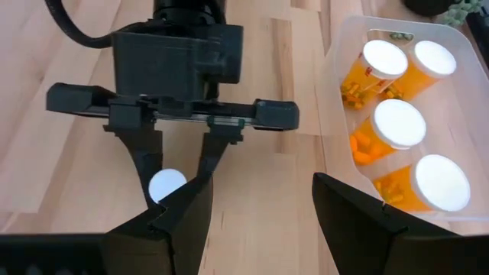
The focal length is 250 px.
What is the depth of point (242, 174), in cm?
24.7
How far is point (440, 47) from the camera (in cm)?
25.6
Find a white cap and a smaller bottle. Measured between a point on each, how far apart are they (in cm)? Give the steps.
White cap: at (440, 184), depth ≈ 19.0 cm
Smaller bottle: at (379, 66), depth ≈ 23.3 cm
Gap across the image ≈ 10.7 cm
Depth gap = 23.3 − 19.0 = 4.3 cm
Distance = √(gap across the image² + depth gap²) = √(10.7² + 4.3²) = 11.5 cm
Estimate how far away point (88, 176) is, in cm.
22.8
